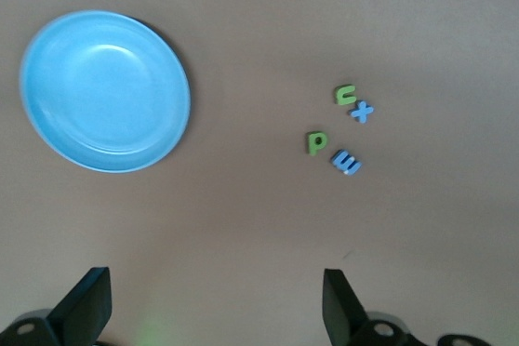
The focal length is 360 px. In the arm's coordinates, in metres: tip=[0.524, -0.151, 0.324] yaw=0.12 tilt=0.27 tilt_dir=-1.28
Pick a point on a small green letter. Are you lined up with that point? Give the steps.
Small green letter: at (317, 139)
Spot straight below the gripper: (218, 112)
Offset right in the picture ≈ 0.135 m
Offset up in the picture ≈ -0.043 m
Picture right, in the arm's axes = (cos(yaw), sin(yaw)) = (cos(0.12), sin(0.12)) = (0.993, 0.120)
Picture up, in the arm's axes = (-sin(yaw), cos(yaw)) = (-0.120, 0.993)
Move = offset right · picture right + offset up · picture up = 0.135 · (0.993, 0.120) + (-0.043) · (-0.120, 0.993) = (0.139, -0.026) m
Goal = tip + move = (0.524, -0.151) + (0.139, -0.026) = (0.663, -0.177) m
Length of the move = √(0.139² + (-0.026)²) = 0.141 m
Lined up (within 0.02 m)? 0.141 ≥ 0.02, so no
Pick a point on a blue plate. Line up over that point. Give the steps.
Blue plate: at (107, 98)
Spot straight below the gripper: (218, 112)
Offset right in the picture ≈ -0.139 m
Offset up in the picture ≈ 0.024 m
Picture right, in the arm's axes = (cos(yaw), sin(yaw)) = (cos(0.12), sin(0.12)) = (0.993, 0.120)
Picture up, in the arm's axes = (-sin(yaw), cos(yaw)) = (-0.120, 0.993)
Move = offset right · picture right + offset up · picture up = -0.139 · (0.993, 0.120) + 0.024 · (-0.120, 0.993) = (-0.141, 0.007) m
Goal = tip + move = (0.524, -0.151) + (-0.141, 0.007) = (0.383, -0.144) m
Length of the move = √((-0.141)² + 0.007²) = 0.141 m
Lined up before the move (within 0.02 m)? 0.141 ≥ 0.02, so no
